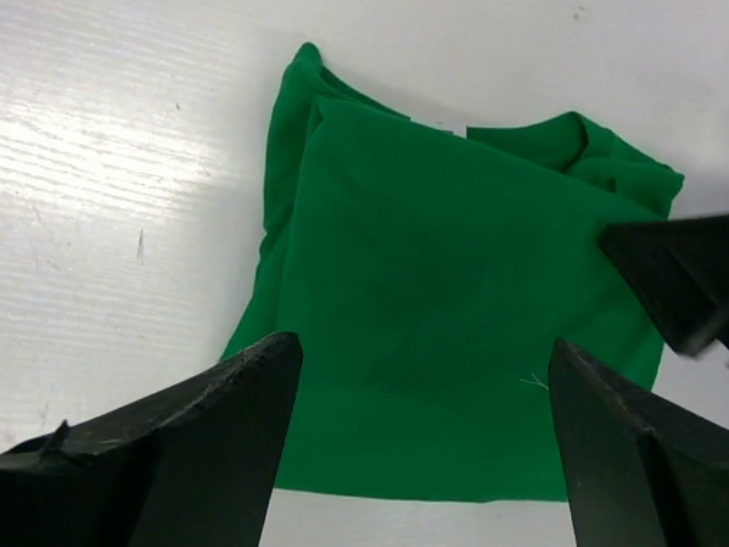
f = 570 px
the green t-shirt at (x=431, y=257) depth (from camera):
27.5 centimetres
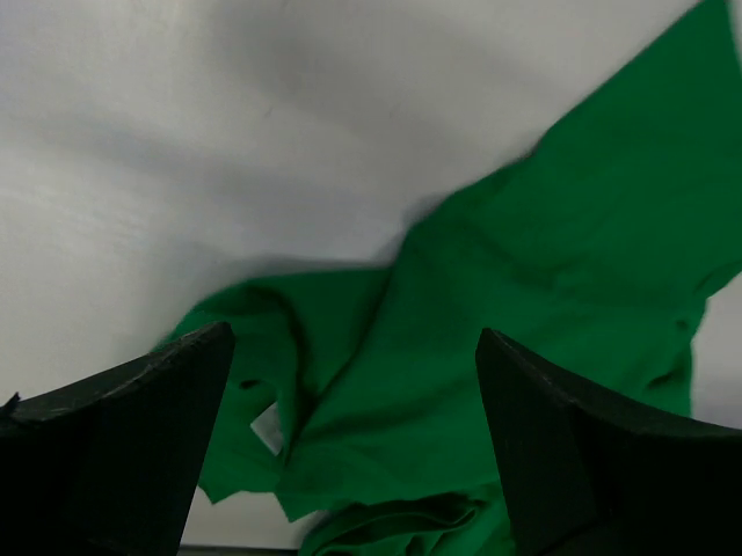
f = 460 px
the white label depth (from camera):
23.7 centimetres
